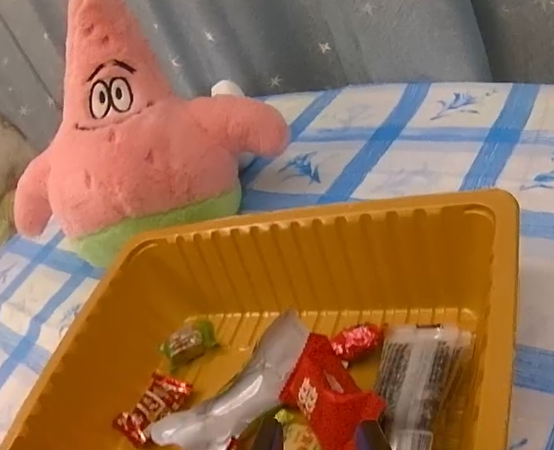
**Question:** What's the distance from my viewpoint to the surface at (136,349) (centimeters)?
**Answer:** approximately 35.7 centimeters

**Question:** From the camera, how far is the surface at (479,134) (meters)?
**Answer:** approximately 0.436 meters

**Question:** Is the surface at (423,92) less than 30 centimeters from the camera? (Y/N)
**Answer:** N

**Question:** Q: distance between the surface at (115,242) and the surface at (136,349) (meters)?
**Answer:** approximately 0.099 meters

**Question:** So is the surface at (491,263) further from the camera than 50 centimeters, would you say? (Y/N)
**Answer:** N

